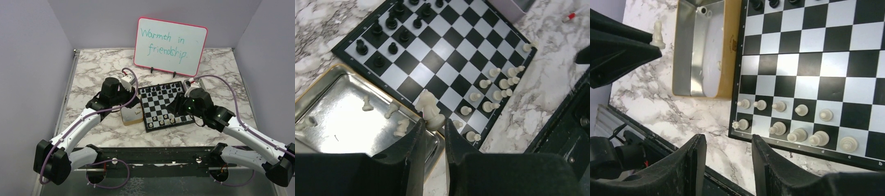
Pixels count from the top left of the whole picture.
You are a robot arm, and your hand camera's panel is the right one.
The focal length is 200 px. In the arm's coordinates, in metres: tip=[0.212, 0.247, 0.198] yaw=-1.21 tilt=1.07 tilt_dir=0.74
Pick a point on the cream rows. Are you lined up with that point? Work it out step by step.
Cream rows: at (798, 135)
Spot straight below the gripper: (796, 132)
Gap right in the picture ≈ 0.002 m
Gap up in the picture ≈ -0.004 m
Picture right, in the arm's axes = (cos(yaw), sin(yaw)) = (cos(-1.21), sin(-1.21)) = (0.353, -0.936)
Picture up, in the arm's axes = (-sin(yaw), cos(yaw)) = (0.936, 0.353)
Move = gap right × picture right + gap up × picture up = 0.002 × (0.353, -0.936) + (-0.004) × (0.936, 0.353) = (-0.003, -0.003) m
New position = tip + move = (0.212, 0.247) + (-0.003, -0.003) = (0.209, 0.244) m
Length of the move = √((-0.003)² + (-0.003)²) = 0.004 m
Lined up (within 0.02 m)? 0.004 < 0.02, so yes
